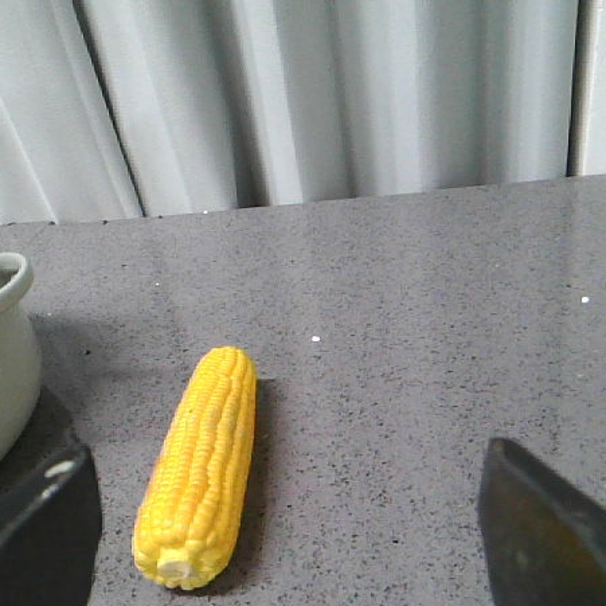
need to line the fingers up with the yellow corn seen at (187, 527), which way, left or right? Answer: That's left.
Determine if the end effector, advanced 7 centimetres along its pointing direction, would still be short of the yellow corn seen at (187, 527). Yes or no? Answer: Yes.
